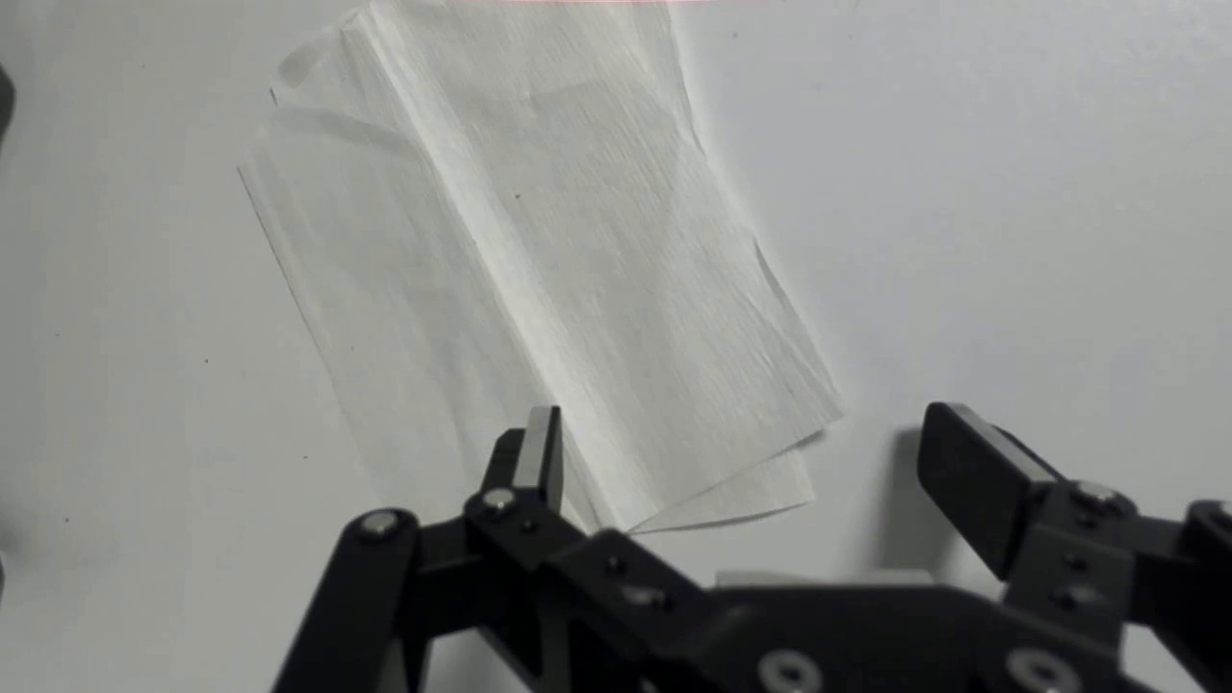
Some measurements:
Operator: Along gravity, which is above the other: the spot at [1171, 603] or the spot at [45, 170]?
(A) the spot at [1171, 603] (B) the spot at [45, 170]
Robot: (A)
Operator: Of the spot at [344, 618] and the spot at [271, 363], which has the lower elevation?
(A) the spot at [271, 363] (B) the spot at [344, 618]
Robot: (A)
